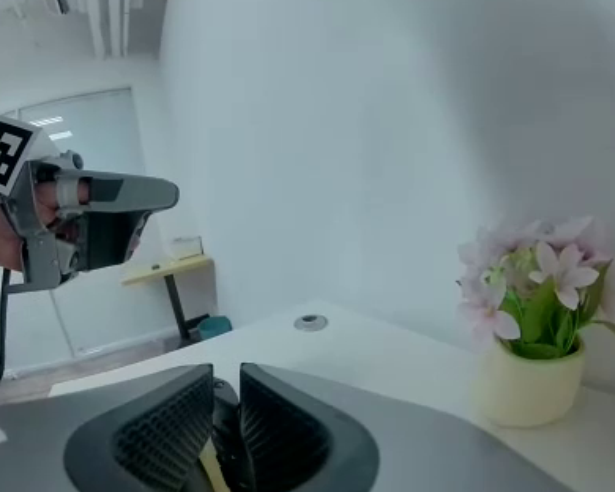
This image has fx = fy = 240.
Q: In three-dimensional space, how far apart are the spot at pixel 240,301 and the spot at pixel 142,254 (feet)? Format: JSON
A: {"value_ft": 4}
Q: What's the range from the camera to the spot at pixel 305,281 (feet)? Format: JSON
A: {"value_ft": 2}
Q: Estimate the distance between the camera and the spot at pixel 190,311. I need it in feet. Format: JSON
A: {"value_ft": 6}
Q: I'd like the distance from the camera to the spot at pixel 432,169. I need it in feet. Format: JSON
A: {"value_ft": 1}
